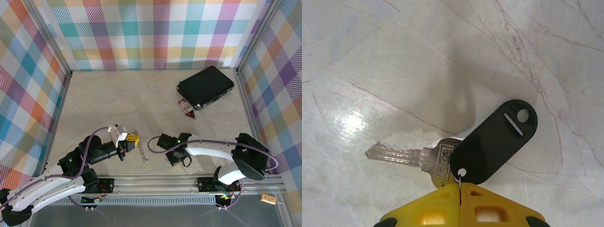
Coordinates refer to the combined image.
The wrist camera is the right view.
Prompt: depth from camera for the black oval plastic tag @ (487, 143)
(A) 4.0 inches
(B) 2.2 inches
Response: A

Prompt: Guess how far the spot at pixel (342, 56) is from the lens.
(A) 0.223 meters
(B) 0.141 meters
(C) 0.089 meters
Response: C

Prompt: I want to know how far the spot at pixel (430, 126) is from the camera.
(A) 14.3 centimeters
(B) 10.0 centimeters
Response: B

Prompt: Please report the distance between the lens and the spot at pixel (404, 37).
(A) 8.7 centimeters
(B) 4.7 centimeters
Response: A

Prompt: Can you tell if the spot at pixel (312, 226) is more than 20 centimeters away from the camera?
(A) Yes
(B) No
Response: B

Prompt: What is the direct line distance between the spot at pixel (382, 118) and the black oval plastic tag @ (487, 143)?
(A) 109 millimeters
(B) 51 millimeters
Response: B

